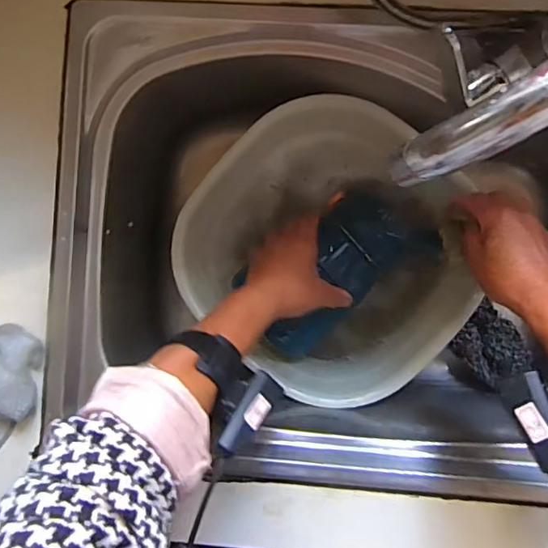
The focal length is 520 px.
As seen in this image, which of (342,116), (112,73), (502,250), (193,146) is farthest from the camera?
(193,146)

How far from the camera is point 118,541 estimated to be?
0.903 feet

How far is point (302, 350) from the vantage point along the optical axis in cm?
58.2

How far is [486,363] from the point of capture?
60.1 cm

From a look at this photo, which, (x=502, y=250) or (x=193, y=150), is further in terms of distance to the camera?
(x=193, y=150)

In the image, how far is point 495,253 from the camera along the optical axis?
0.424 meters

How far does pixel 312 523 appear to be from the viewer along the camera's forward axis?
1.675 feet

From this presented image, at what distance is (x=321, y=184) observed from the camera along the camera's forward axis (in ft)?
1.936

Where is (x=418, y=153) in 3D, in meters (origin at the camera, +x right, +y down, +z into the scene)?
(0.069, -0.059, 0.247)

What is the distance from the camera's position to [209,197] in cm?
57.7

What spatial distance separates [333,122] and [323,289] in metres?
0.189

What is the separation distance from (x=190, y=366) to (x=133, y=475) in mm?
87

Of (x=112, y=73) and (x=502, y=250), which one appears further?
(x=112, y=73)

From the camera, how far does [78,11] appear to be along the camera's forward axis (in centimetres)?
46.3

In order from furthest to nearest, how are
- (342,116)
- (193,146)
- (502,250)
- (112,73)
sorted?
(193,146), (342,116), (112,73), (502,250)

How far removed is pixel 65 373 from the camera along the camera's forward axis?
481 millimetres

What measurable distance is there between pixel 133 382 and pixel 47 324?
0.608ft

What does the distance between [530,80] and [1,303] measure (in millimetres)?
475

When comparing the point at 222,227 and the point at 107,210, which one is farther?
the point at 222,227

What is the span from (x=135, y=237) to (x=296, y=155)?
0.202 m

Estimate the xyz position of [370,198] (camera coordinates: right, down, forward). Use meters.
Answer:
(0.107, -0.087, 0.575)

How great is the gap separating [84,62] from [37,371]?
289mm

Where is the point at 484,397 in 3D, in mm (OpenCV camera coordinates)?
(234, 133, 596)
